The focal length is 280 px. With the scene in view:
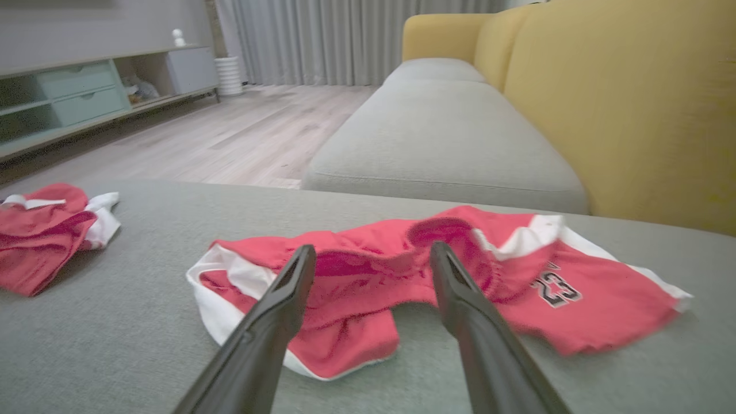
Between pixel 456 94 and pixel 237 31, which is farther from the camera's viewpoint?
pixel 237 31

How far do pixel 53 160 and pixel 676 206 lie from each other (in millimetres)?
2691

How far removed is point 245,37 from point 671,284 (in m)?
4.235

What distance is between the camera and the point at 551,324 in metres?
0.193

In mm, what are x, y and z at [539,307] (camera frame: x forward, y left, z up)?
(211, -128, -58)

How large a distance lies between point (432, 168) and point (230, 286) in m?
0.423

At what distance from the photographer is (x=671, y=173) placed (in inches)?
15.42

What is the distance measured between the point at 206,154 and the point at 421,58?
176.4 centimetres

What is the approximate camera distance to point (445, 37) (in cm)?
226.0

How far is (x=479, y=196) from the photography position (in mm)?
508

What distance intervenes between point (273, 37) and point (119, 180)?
11.836 ft

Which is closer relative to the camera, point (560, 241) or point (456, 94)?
point (560, 241)

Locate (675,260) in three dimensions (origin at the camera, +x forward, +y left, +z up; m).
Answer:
(0.270, -0.306, -0.030)

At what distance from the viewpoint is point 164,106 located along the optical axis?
2.654 meters

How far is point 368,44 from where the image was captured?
3.143 metres

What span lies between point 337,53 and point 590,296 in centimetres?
372.3

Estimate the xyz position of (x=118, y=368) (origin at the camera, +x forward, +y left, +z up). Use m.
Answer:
(0.185, 0.169, -0.093)

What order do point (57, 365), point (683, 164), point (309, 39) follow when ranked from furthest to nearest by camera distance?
point (309, 39), point (683, 164), point (57, 365)

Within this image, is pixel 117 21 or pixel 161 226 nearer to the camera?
pixel 161 226

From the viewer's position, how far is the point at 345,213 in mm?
346

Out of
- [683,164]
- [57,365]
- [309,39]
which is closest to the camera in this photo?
[57,365]

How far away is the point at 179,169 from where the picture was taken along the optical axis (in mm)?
1434

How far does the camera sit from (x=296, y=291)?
0.284 feet
